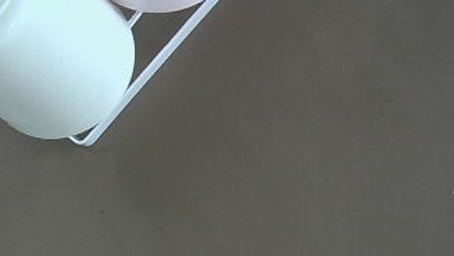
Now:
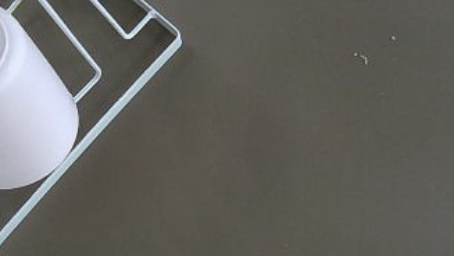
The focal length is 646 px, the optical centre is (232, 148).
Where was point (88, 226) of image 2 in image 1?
[230, 77]
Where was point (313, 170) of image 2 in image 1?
out of view
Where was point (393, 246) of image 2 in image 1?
out of view
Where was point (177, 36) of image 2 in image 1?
out of view
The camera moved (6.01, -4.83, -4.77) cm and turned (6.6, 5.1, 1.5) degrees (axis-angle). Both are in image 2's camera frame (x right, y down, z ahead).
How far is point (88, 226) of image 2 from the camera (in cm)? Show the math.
In image 1: (230, 77)
Lens distortion: small
Corrected for the turn = (230, 77) rotated by (-6.6, -5.1, -1.5) degrees = (172, 152)
Parallax in x = 172 − 88 = 84 px
Pixels from centre = 172 − 232 = -60 px
Depth = (focal length × move right − pixels from centre × move ahead) / parallax = (646 × 6.01 − (-60) × (-4.77)) / 84 = (3882.46 − 286.2) / 84 = 3596.26 / 84 = 42.8 cm
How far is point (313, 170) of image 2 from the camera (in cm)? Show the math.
In image 1: out of view, so can't triangulate
Depth ≈ 43.4 cm
